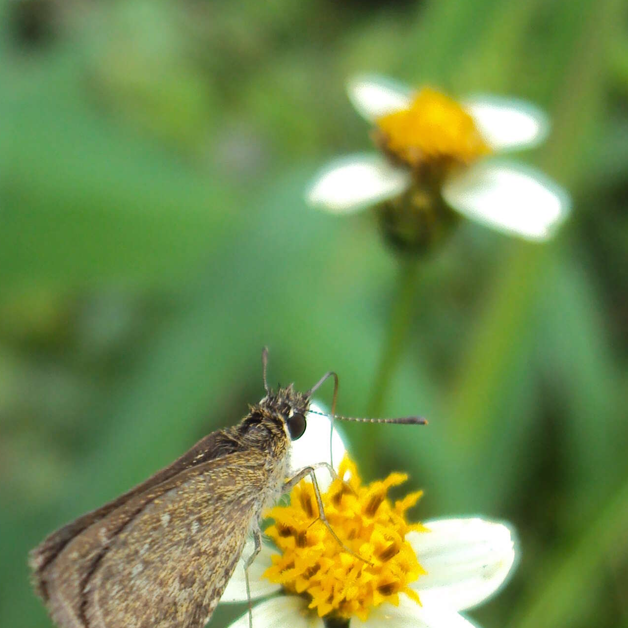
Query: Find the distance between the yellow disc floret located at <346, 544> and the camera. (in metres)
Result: 0.111 m
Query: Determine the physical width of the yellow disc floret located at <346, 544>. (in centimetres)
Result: 1.0 cm
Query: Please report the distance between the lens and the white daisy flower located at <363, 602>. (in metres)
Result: 0.110 m
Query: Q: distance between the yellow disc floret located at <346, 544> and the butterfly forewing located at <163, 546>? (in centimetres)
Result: 1.6 cm
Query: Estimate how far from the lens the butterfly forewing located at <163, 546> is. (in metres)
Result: 0.101 m
